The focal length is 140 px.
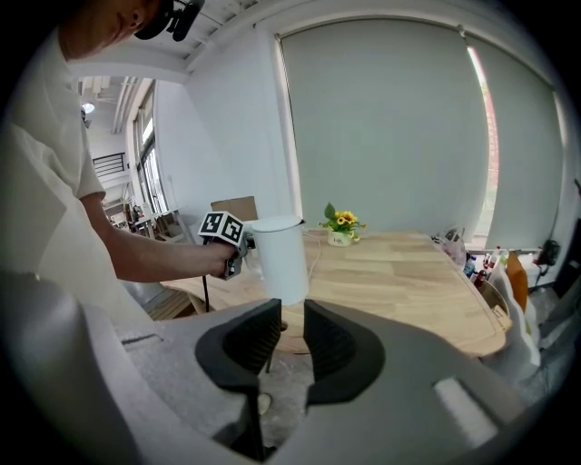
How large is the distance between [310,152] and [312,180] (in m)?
0.226

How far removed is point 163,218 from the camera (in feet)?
5.771

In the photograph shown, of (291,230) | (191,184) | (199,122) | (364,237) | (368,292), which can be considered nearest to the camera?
(291,230)

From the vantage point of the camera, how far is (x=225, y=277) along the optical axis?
0.314m

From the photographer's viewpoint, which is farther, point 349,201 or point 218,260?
point 349,201

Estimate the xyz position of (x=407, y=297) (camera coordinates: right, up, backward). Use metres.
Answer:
(0.346, -0.201, -0.313)

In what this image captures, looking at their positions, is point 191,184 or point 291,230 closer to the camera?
point 291,230

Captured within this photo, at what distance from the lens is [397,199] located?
2.825 ft

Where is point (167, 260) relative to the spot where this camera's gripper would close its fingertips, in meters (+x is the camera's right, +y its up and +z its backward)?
(-0.250, -0.009, -0.118)

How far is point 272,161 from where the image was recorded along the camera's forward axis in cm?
96.0

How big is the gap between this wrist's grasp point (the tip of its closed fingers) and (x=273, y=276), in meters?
0.261

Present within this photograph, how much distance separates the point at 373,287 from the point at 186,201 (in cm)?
222.1

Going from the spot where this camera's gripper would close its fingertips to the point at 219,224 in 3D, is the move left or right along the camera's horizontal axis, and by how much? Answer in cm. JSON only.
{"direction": "left", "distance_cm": 15.3}

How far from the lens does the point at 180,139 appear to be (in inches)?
51.65

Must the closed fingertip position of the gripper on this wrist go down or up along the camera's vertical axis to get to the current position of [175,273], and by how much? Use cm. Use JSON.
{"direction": "down", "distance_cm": 4.1}

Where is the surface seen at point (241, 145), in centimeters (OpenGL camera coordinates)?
(-42.7, 71.9, -101.9)

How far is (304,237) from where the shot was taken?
0.841 meters

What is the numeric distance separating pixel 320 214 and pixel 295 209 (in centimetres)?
21.6

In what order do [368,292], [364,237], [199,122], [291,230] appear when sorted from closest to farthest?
[291,230]
[368,292]
[364,237]
[199,122]

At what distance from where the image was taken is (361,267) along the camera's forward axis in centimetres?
49.4

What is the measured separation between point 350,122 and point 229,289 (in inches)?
49.35

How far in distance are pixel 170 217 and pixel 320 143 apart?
258.3 centimetres

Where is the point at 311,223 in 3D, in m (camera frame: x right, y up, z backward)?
(0.181, 0.058, -1.201)

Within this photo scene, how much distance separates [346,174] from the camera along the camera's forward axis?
951mm

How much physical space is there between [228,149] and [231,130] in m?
0.174

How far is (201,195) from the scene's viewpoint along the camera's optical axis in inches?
57.25
